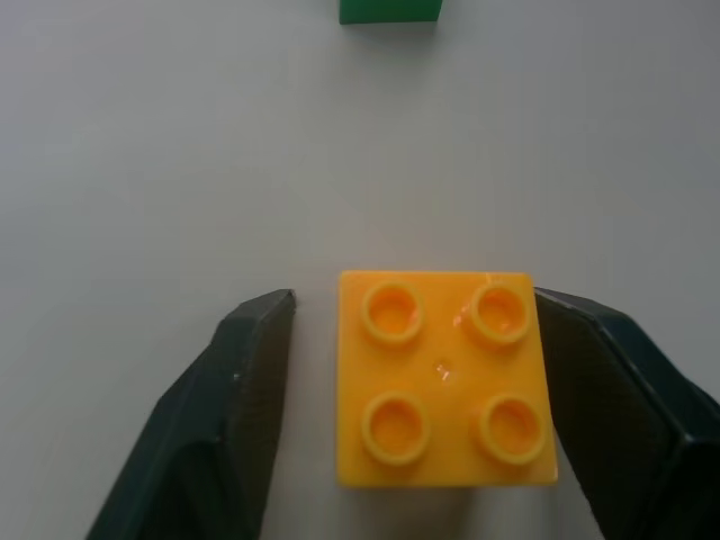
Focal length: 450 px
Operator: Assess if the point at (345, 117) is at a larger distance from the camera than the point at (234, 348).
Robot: Yep.
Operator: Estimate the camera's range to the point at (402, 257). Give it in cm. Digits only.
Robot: 10.7
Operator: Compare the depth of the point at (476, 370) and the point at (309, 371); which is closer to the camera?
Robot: point at (476, 370)
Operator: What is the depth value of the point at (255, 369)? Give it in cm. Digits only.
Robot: 6.9
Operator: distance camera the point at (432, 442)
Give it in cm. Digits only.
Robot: 7.1
